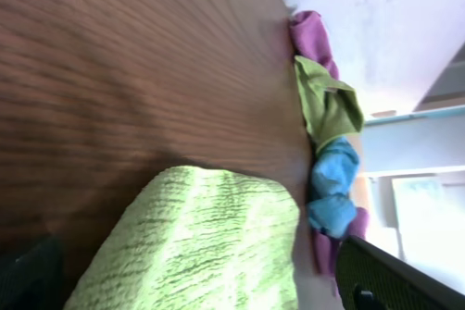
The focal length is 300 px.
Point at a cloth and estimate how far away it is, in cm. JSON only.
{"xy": [307, 29], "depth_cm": 49.7}
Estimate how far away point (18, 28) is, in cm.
10.1
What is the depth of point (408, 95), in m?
1.519
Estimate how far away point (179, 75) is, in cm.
18.5
